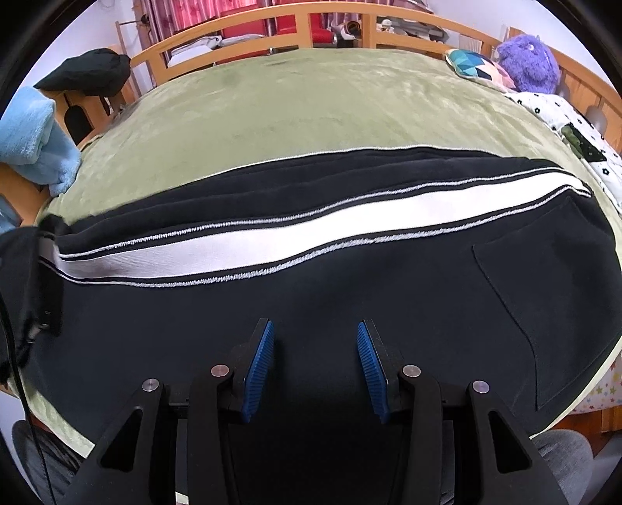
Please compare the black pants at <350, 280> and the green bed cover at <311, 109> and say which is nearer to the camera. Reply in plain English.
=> Going with the black pants.
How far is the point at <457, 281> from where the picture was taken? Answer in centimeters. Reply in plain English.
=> Somewhere near 15.0 centimetres.
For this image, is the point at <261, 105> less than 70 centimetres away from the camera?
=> Yes
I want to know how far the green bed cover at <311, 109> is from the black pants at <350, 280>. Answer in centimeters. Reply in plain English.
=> They're about 34.1 centimetres apart.
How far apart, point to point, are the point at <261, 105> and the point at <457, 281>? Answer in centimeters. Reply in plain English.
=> That's roughly 45.1 centimetres.
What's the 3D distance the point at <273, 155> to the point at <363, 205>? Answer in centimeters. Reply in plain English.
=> Close to 15.8 centimetres.
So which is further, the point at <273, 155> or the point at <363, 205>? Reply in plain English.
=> Looks like the point at <273, 155>.
